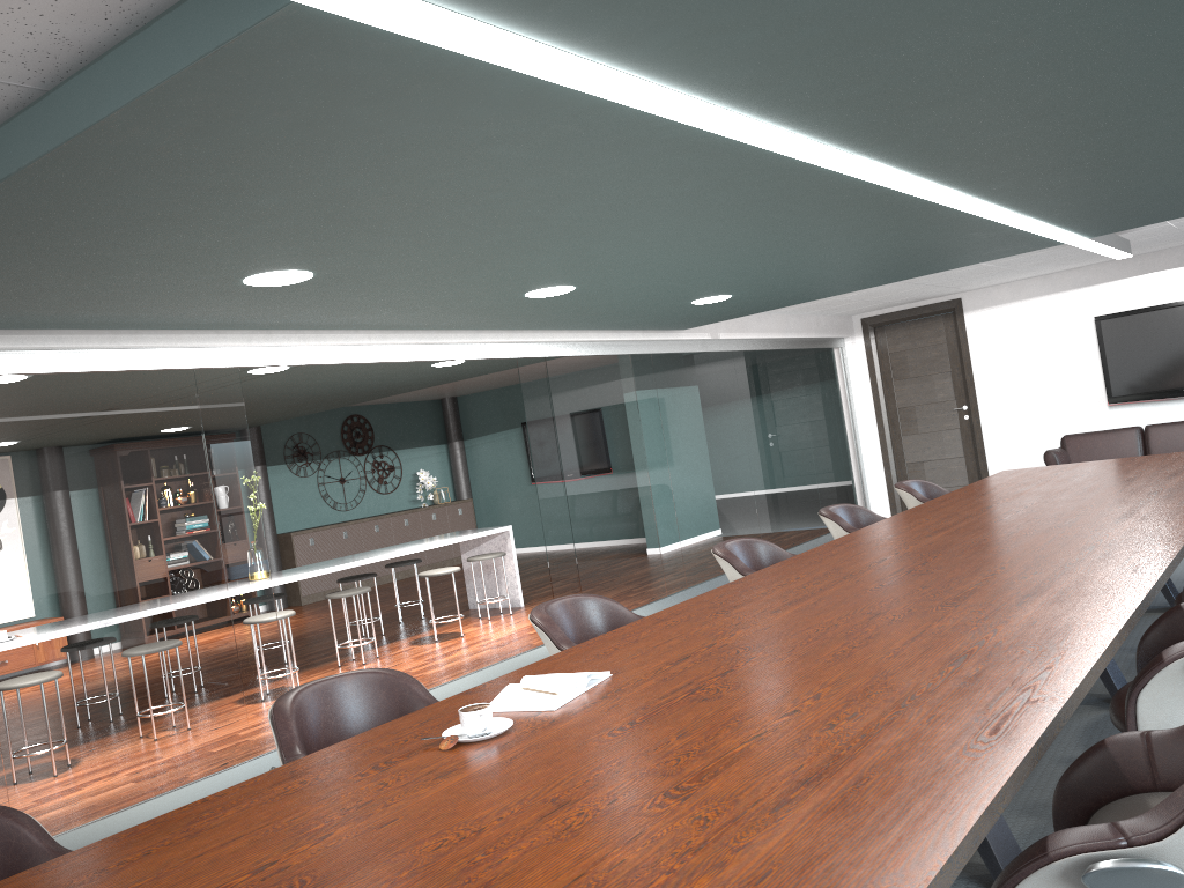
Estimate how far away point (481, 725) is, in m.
2.058
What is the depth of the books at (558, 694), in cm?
235.1
